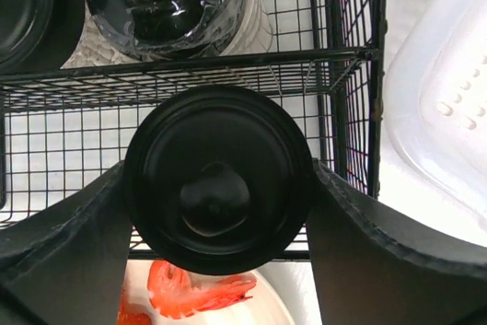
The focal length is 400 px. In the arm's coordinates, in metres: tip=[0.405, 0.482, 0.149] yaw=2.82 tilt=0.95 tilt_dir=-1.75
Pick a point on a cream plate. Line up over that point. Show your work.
Cream plate: at (257, 319)
Going straight down, the gripper lands at: (220, 167)
Error right in the image ≈ -0.002 m
Error up in the image ≈ -0.108 m
Image right, in the arm's axes = (cos(yaw), sin(yaw)) = (cos(2.82), sin(2.82)) = (-0.949, 0.316)
Image up, in the arm's axes = (-sin(yaw), cos(yaw)) = (-0.316, -0.949)
Move = error right * image right + error up * image up = -0.002 * (-0.949, 0.316) + (-0.108) * (-0.316, -0.949) = (0.036, 0.102) m
Goal = tip + move = (0.405, 0.482) + (0.036, 0.102) = (0.441, 0.584) m
Length of the move = sqrt(0.036^2 + 0.102^2) = 0.108 m
Already lined up (within 0.02 m)? 0.108 >= 0.02, so no
